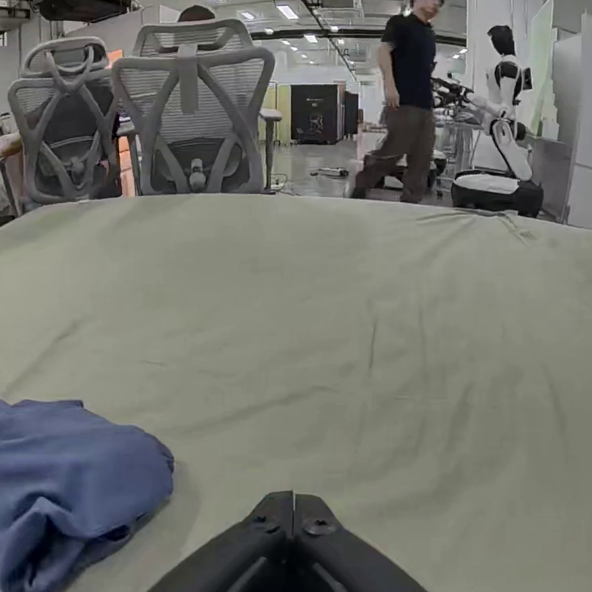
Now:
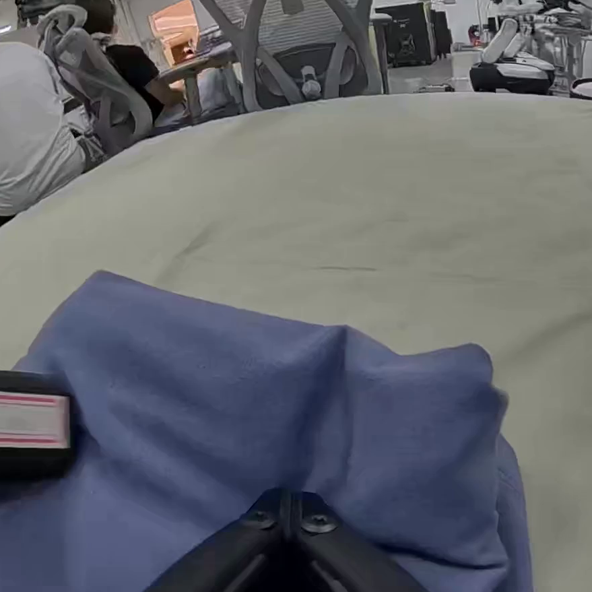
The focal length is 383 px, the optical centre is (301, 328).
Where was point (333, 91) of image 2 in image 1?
[216, 183]
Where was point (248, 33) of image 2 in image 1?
[150, 122]
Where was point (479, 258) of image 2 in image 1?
[235, 360]
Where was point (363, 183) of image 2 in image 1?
[190, 294]
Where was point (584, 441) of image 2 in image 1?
[247, 470]
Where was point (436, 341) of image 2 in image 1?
[185, 412]
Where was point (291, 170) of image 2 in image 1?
[147, 274]
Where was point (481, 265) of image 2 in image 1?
[234, 365]
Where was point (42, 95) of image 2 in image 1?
out of view
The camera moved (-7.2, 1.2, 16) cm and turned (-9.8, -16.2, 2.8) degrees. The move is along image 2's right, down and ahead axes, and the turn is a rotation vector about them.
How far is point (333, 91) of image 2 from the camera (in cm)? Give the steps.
In image 1: (216, 183)
Lens distortion: too large to triangulate
Estimated depth ≈ 101.6 cm
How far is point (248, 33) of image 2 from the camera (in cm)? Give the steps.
In image 1: (150, 122)
Lens distortion: too large to triangulate
Estimated depth ≈ 89.2 cm
